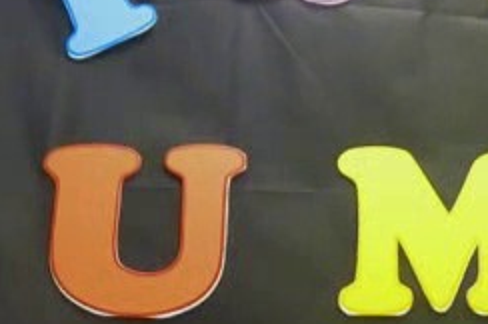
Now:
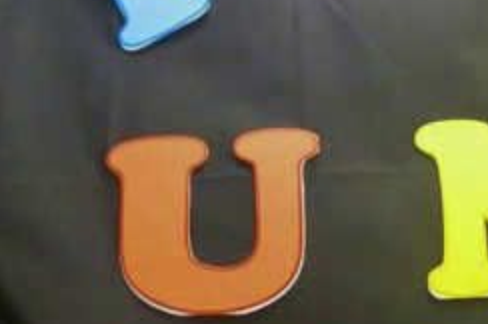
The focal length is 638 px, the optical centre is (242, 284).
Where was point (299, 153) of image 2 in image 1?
[226, 168]
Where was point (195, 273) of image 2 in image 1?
[119, 276]
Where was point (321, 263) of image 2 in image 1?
[238, 274]
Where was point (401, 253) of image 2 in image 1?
[315, 269]
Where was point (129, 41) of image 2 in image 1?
[75, 49]
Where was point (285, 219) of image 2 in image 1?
[208, 231]
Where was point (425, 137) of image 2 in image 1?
[347, 161]
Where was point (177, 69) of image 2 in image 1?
[118, 79]
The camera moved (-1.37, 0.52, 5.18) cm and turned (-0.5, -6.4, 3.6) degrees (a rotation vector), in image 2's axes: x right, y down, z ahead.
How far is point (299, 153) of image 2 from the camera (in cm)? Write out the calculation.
In image 1: (226, 168)
Lens distortion: too large to triangulate
Depth by eye: about 90.4 cm
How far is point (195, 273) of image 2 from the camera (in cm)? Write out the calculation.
In image 1: (119, 276)
Lens distortion: small
Corrected for the turn = (119, 276) rotated by (0.5, 6.4, -3.6) degrees = (191, 276)
Parallax in x = 191 - 195 = -4 px, too small to triangulate
Depth by eye: about 90.0 cm
